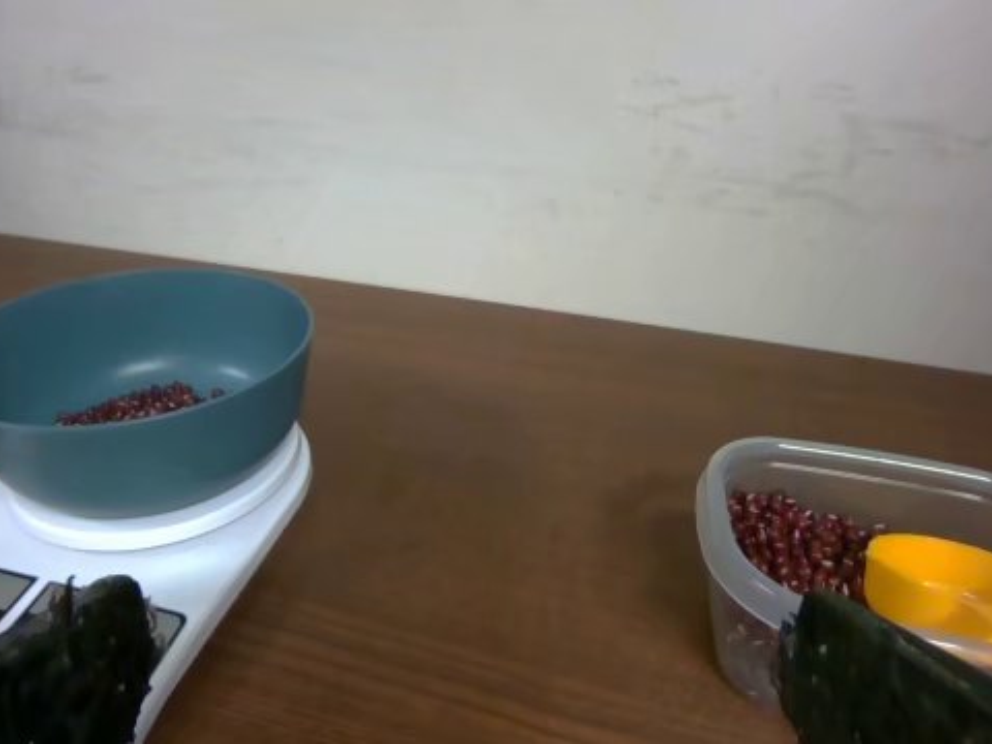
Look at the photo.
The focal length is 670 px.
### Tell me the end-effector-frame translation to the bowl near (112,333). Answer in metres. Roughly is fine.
0.21 m left; 0.07 m down; 0.29 m forward

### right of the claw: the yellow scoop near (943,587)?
yes

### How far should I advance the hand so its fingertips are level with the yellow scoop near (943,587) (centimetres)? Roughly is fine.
12 cm

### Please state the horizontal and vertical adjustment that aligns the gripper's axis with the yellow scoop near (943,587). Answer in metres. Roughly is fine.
0.18 m right; 0.11 m down

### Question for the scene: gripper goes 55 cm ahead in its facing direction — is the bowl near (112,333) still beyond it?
no

